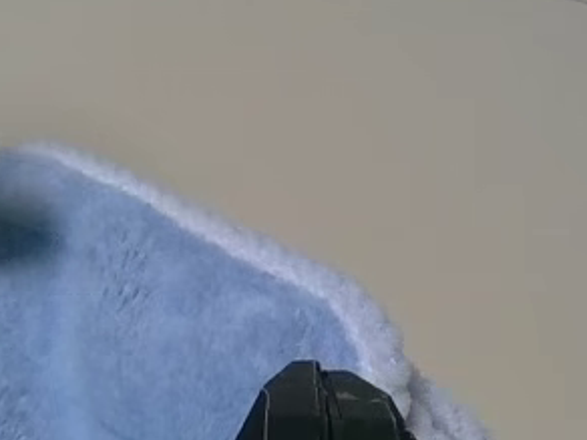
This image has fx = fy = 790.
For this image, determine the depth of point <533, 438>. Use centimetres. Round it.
19
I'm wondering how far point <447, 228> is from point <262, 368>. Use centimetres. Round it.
11
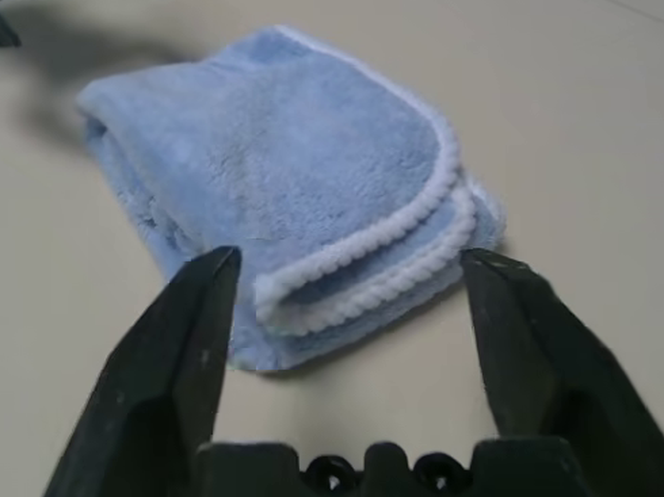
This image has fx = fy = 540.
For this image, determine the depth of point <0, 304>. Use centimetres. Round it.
20
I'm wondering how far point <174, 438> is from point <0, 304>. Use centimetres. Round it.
16
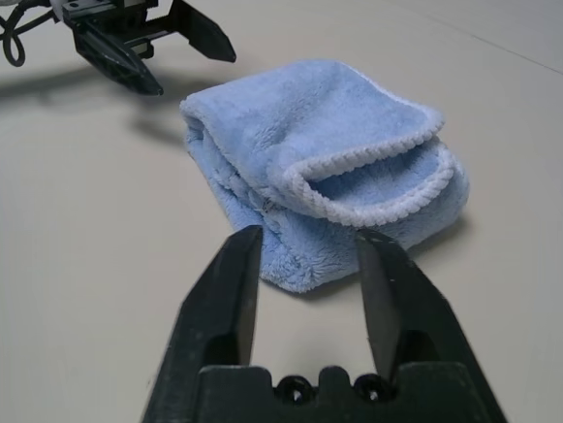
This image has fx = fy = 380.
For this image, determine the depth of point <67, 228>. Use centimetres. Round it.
23
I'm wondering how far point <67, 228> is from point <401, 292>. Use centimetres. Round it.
22
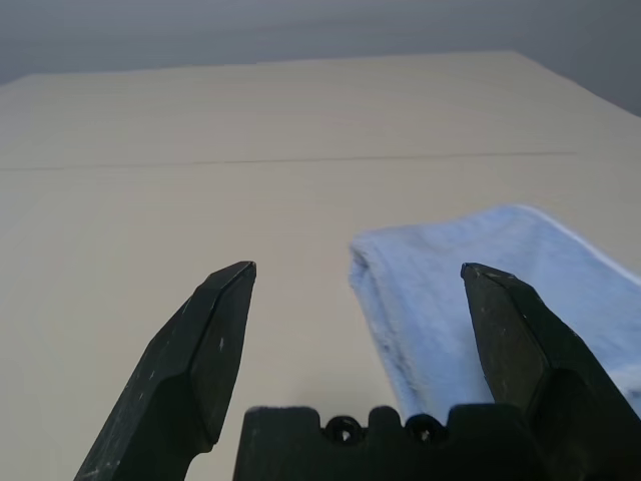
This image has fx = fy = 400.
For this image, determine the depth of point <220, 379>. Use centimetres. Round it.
9
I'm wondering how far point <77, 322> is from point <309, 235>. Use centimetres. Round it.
19
